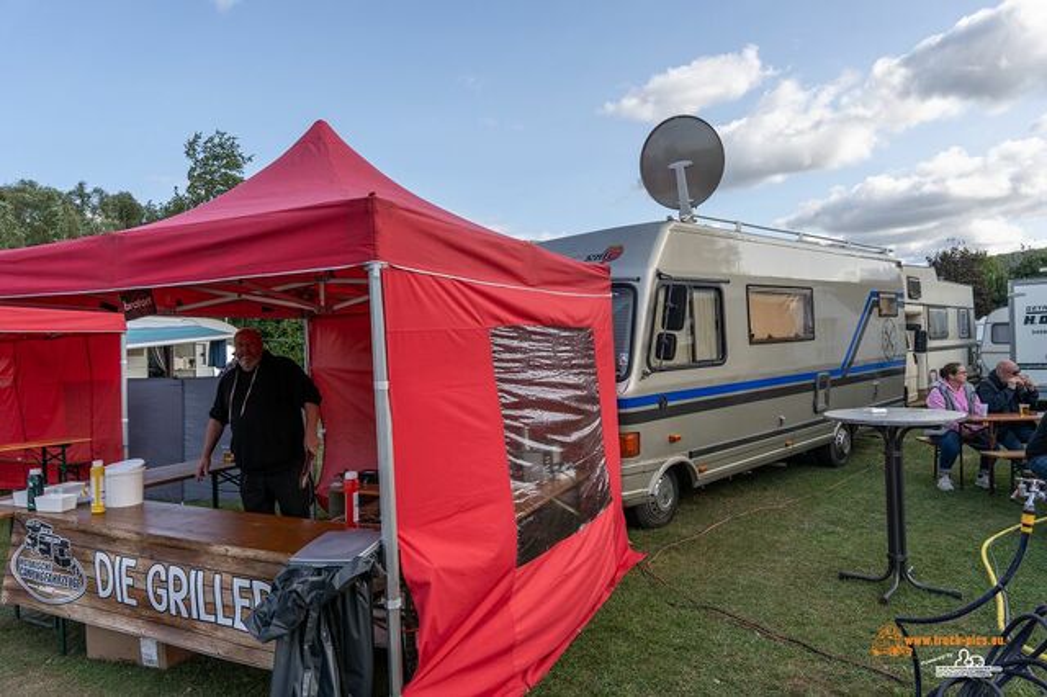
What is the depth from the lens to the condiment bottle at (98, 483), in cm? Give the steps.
Opposite edges: (97, 460), (98, 514)
Physical span across the view ≈ 30.5 cm
Apparent span = sqrt((98 - 97)^2 + (514 - 460)^2) = 54 px
Focal length ≈ 680 px
Distance from the camera = focal length * physical span / apparent span = 680 * 30.5 / 54 = 384.1 cm
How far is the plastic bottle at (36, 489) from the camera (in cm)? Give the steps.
Opposite edges: (35, 467), (35, 510)
Physical span across the view ≈ 24.8 cm
Apparent span = 510 - 467 = 43 px
Distance from the camera = focal length * physical span / apparent span = 680 * 24.8 / 43 = 392.2 cm
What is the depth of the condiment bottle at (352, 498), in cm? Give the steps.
Opposite edges: (351, 470), (351, 527)
Physical span across the view ≈ 26.8 cm
Apparent span = 527 - 470 = 57 px
Distance from the camera = focal length * physical span / apparent span = 680 * 26.8 / 57 = 319.7 cm
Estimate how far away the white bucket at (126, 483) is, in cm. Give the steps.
Opposite edges: (124, 459), (124, 508)
Physical span across the view ≈ 28.1 cm
Apparent span = 508 - 459 = 49 px
Distance from the camera = focal length * physical span / apparent span = 680 * 28.1 / 49 = 390.0 cm
